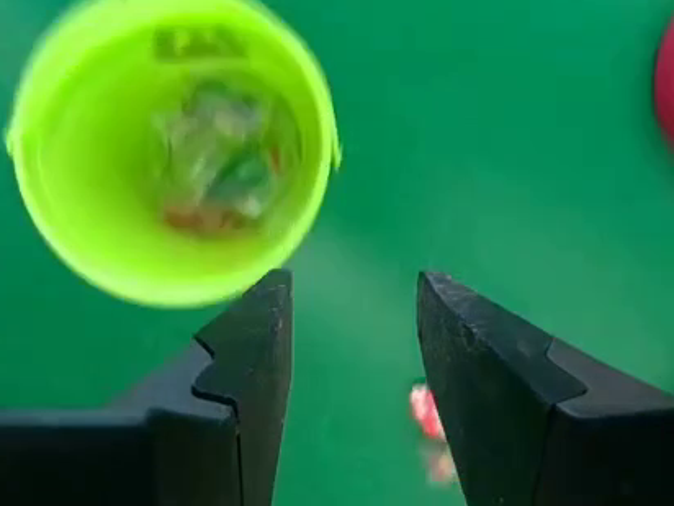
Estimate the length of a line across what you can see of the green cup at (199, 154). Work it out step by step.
Real size ≈ 15.0 cm
Opposite edges: (26, 67), (317, 213)
Apparent size = sqrt((317 - 26)^2 + (213 - 67)^2) = 326 px
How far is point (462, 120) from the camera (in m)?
0.35
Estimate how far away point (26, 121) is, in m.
0.25
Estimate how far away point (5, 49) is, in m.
0.36
